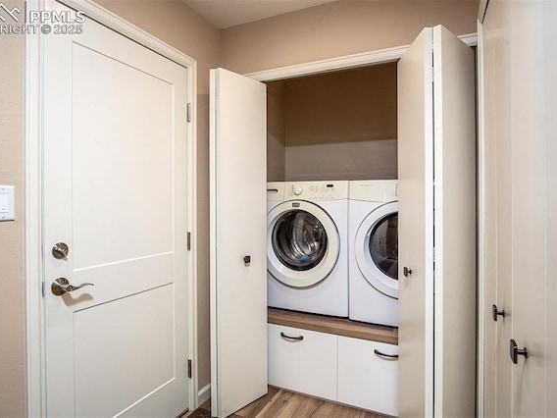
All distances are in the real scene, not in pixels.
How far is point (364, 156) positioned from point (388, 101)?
1.71ft

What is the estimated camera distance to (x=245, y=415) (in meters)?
1.88

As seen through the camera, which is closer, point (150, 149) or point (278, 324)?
point (150, 149)

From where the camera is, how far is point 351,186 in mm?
2005

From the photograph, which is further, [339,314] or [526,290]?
[339,314]

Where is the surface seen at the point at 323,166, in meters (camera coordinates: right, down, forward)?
(0.43, -0.41, 3.07)

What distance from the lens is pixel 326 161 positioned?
121 inches

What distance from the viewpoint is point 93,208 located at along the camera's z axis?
141cm

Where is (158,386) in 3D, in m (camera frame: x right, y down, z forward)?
(-0.66, 0.97, 1.72)

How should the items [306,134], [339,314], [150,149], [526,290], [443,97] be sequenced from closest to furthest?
[526,290], [443,97], [150,149], [339,314], [306,134]

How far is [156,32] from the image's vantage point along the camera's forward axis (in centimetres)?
167

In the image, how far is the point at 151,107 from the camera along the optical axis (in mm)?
1666

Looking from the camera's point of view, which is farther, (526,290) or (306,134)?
(306,134)

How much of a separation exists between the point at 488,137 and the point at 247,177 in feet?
4.10

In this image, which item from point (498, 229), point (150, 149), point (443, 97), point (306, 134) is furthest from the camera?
point (306, 134)

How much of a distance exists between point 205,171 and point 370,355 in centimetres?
151

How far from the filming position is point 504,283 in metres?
1.03

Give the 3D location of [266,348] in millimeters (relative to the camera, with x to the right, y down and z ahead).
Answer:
(-82, 927, 2095)

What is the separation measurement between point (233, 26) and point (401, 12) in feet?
3.58

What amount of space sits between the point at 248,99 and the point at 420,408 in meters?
1.85

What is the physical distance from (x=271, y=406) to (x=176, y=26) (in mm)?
2339

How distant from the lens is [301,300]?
2.15m

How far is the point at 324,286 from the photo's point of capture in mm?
2066
